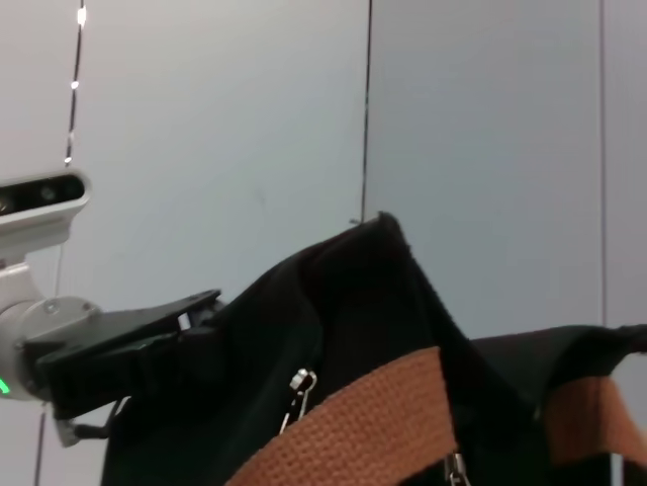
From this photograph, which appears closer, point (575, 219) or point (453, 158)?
point (575, 219)

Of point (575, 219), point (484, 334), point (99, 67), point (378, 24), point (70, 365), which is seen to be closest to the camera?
point (70, 365)

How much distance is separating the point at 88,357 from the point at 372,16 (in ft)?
2.65

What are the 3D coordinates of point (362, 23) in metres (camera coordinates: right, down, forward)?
(0.050, -0.341, 0.952)

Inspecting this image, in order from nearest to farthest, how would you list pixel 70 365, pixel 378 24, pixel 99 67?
pixel 70 365 < pixel 99 67 < pixel 378 24

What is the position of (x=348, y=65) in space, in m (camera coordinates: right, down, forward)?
(0.027, -0.273, 0.937)

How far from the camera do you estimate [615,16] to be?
0.59 meters

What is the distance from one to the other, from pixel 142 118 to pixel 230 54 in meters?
0.16

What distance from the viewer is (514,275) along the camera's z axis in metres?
0.65

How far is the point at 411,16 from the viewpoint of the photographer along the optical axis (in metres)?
0.86

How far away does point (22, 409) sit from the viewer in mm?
696

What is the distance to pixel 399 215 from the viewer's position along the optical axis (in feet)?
2.75

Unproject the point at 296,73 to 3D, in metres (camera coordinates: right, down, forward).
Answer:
(-0.049, -0.249, 0.895)

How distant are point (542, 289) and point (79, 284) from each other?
0.52 m

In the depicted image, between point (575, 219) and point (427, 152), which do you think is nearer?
point (575, 219)

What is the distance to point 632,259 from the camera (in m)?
0.54

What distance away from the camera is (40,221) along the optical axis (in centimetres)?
37.6

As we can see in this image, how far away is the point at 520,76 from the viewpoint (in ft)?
2.22

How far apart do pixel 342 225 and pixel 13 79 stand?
1.507 ft

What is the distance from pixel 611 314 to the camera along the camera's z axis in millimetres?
550

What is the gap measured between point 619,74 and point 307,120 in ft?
1.45

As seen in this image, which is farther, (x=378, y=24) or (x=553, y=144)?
(x=378, y=24)

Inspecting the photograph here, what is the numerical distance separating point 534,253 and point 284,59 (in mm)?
467
